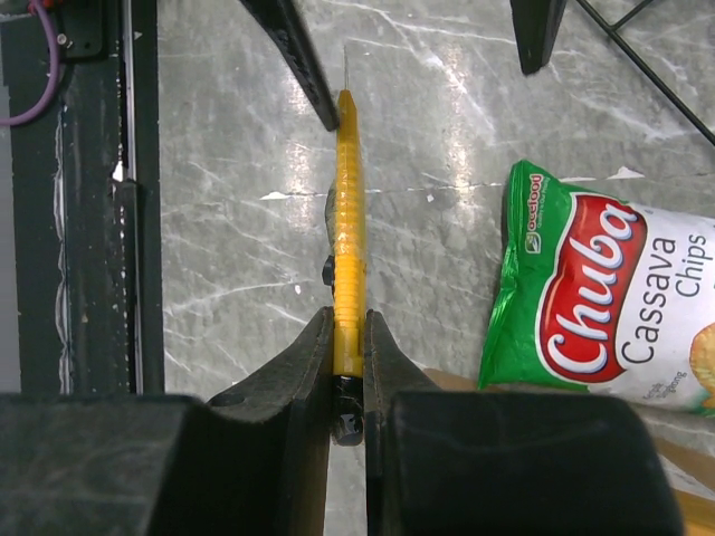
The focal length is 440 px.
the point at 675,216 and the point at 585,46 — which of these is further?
the point at 585,46

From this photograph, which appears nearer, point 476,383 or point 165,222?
point 476,383

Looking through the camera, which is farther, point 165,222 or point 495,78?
point 165,222

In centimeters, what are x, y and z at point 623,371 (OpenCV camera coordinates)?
(17.3, 7.1, 29.1)

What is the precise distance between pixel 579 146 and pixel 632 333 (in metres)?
0.166

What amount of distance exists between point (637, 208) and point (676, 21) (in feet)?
0.601

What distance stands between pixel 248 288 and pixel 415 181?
0.588 feet

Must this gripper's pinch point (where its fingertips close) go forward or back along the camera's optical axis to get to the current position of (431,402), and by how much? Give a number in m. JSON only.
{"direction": "back", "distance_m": 0.115}

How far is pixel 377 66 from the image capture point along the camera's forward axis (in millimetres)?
391

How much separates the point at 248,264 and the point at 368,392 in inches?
13.49

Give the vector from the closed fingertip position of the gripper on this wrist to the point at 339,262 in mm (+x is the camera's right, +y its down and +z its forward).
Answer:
(-3, -19, -9)

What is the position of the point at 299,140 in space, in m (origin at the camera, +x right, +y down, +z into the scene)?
(-0.060, -0.114, 0.400)

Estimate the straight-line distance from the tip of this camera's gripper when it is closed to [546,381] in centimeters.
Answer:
22.0

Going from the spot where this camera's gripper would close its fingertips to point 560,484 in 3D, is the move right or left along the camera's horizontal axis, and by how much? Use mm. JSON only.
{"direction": "right", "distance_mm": 19}

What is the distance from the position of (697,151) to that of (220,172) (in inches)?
16.16

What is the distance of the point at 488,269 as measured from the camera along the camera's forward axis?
14.79 inches

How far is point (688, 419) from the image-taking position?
1.154ft

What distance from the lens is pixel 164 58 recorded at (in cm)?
42.0

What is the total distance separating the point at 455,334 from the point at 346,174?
259 mm

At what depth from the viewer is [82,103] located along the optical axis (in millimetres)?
428

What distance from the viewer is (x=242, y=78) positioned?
40.9 centimetres

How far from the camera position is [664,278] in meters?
0.282

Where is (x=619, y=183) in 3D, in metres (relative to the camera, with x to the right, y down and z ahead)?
(0.211, -0.068, 0.362)

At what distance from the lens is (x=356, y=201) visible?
14.9 cm

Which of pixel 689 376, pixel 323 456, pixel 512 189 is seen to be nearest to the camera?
pixel 323 456

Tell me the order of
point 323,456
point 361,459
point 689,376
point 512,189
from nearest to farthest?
point 323,456
point 689,376
point 512,189
point 361,459

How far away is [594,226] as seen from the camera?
299mm
